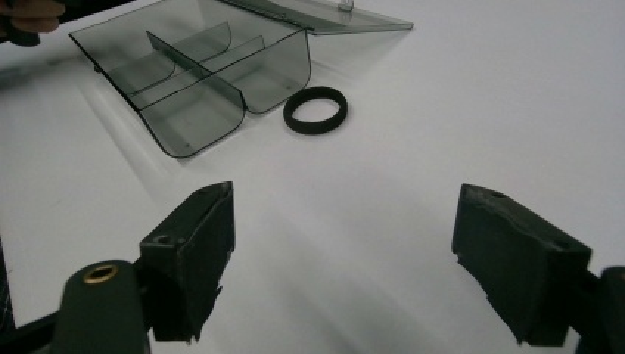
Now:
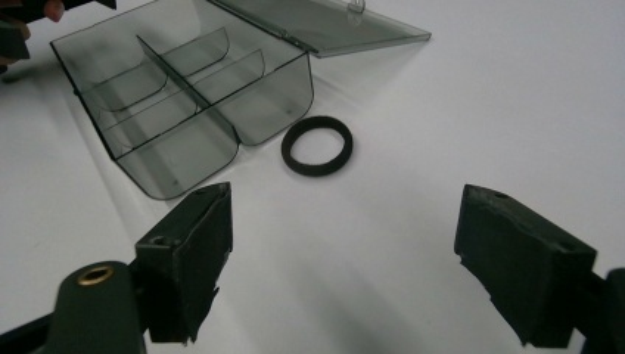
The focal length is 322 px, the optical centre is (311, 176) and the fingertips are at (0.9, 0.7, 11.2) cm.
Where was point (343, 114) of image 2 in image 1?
[338, 86]
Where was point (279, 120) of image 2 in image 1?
[279, 93]
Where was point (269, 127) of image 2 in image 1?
[270, 99]
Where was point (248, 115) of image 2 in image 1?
[252, 89]
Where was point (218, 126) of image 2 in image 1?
[224, 97]
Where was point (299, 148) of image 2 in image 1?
[300, 112]
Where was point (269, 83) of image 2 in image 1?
[269, 59]
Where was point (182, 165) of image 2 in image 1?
[192, 132]
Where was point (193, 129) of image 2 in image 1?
[202, 103]
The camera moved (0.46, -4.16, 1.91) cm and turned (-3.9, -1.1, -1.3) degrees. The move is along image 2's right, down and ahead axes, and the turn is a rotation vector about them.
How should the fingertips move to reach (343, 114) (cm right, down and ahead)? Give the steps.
In image 1: (338, 86)
Lens distortion: small
Without the rotation = (338, 86) rotated by (3.9, 1.1, 1.3) degrees = (347, 62)
Disparity in y = 62 - 114 = -52 px
Pixels from centre = 62 - 176 = -114 px
Depth = (focal length * move down - pixels from centre * move ahead) / disparity = (322 * (-4.16) - (-114) * 1.91) / (-52) = (-1339.52 - (-217.74)) / (-52) = -1121.78 / (-52) = 21.6 cm
Right of the camera = (x - centre x) * depth / focal length = (343 - 311) * 21.6 / 322 = 2.1 cm
Down from the camera = (y - centre y) * depth / focal length = (114 - 176) * 21.6 / 322 = -4.2 cm
Offset = (right, down, depth) - fingertips = (2.1, -4.2, 21.6) - (0.9, 0.7, 11.2) = (1.2, -4.9, 10.4) cm
Would the fingertips close on that exact spot? no
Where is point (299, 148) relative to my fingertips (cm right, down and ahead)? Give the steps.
In image 1: (300, 112)
Lens distortion: small
Without the rotation = (300, 112) rotated by (3.9, 1.1, 1.3) degrees = (308, 89)
Disparity in y = 89 - 148 = -59 px
Pixels from centre = 89 - 176 = -87 px
Depth = (focal length * move down - pixels from centre * move ahead) / disparity = (322 * (-4.16) - (-87) * 1.91) / (-59) = (-1339.52 - (-166.17)) / (-59) = -1173.35 / (-59) = 19.9 cm
Right of the camera = (x - centre x) * depth / focal length = (299 - 311) * 19.9 / 322 = -0.7 cm
Down from the camera = (y - centre y) * depth / focal length = (148 - 176) * 19.9 / 322 = -1.7 cm
Offset = (right, down, depth) - fingertips = (-0.7, -1.7, 19.9) - (0.9, 0.7, 11.2) = (-1.6, -2.4, 8.7) cm
Would the fingertips close on that exact spot? no
